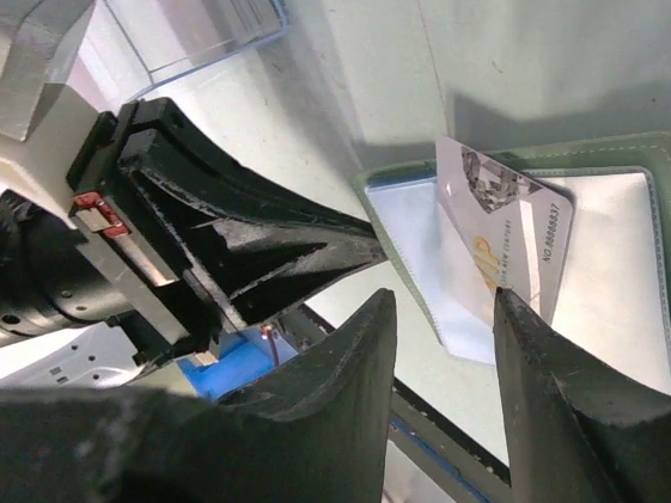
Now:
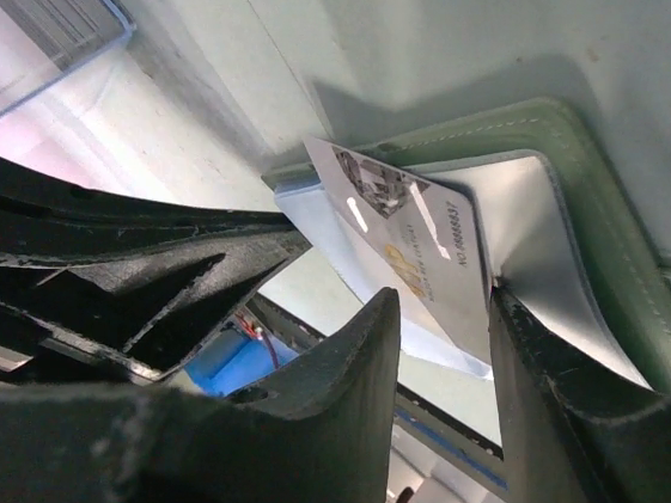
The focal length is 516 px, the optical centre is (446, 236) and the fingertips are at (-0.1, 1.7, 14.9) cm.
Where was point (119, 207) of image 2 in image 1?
[262, 185]
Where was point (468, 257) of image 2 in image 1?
[553, 254]
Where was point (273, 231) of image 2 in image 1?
[368, 236]
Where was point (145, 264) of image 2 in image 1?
[268, 234]
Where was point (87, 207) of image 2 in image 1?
[242, 179]
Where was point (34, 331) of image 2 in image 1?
[183, 261]
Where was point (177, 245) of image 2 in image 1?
[299, 226]
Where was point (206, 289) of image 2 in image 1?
[301, 268]
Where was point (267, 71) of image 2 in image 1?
[411, 78]
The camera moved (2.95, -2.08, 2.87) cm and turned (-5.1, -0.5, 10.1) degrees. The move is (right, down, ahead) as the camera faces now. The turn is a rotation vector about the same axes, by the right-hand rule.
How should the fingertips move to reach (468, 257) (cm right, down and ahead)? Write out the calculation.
In image 1: (553, 254)
Lens distortion: small
Without the rotation = (553, 254) rotated by (5.1, 0.5, -10.1) degrees = (555, 189)
Parallax in x = 555 - 468 = 87 px
Pixels from centre = 555 - 446 = 109 px
Depth = (focal length * move right - pixels from centre * move ahead) / parallax = (516 * 2.95 - 109 * 2.87) / 87 = (1522.2 - 312.83) / 87 = 1209.37 / 87 = 13.9 cm
Right of the camera = (x - centre x) * depth / focal length = (468 - 446) * 13.9 / 516 = 0.6 cm
Down from the camera = (y - centre y) * depth / focal length = (257 - 236) * 13.9 / 516 = 0.6 cm
Offset = (right, down, depth) - fingertips = (0.6, 0.6, 13.9) - (-0.1, 1.7, 14.9) = (0.7, -1.1, -1.0) cm
Would the fingertips close on that exact spot? maybe
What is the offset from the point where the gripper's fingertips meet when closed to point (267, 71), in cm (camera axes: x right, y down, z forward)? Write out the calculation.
In image 1: (411, 78)
Lens distortion: small
Without the rotation = (411, 78) rotated by (5.1, 0.5, -10.1) degrees = (382, 35)
Parallax in x = 382 - 267 = 115 px
Pixels from centre = 382 - 446 = -64 px
Depth = (focal length * move right - pixels from centre * move ahead) / parallax = (516 * 2.95 - (-64) * 2.87) / 115 = (1522.2 - (-183.68)) / 115 = 1705.88 / 115 = 14.8 cm
Right of the camera = (x - centre x) * depth / focal length = (267 - 446) * 14.8 / 516 = -5.1 cm
Down from the camera = (y - centre y) * depth / focal length = (71 - 236) * 14.8 / 516 = -4.7 cm
Offset = (right, down, depth) - fingertips = (-5.1, -4.7, 14.8) - (-0.1, 1.7, 14.9) = (-5.0, -6.4, -0.1) cm
Would the fingertips close on that exact spot? no
